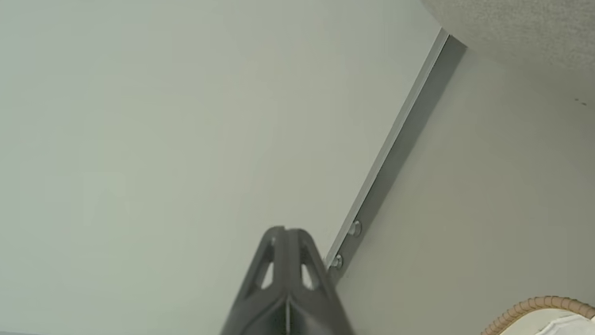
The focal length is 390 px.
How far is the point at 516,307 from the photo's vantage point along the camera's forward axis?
355mm

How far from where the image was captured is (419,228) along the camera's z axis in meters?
0.74

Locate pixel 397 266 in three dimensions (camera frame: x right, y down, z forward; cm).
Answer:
(19.7, 19.6, 76.5)

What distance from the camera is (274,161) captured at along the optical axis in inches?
27.14

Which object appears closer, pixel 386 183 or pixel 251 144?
pixel 251 144

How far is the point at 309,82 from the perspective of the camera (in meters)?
0.64

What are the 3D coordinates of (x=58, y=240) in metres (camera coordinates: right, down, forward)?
(-0.424, 0.129, 0.653)

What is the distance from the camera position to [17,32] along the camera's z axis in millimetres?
512

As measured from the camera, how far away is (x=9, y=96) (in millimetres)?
539

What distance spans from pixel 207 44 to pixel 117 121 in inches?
7.19

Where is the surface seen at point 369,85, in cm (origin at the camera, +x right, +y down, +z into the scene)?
(11.7, -13.3, 66.2)

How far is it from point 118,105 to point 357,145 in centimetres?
40.2

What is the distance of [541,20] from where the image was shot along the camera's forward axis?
24.1cm

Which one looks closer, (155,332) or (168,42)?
(168,42)

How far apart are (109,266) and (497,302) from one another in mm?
659

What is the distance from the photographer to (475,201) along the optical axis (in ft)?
2.12

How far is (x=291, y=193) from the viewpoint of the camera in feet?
2.38

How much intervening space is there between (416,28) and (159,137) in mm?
438

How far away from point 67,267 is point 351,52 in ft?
2.06

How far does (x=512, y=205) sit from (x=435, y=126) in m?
0.20

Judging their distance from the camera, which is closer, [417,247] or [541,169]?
[541,169]
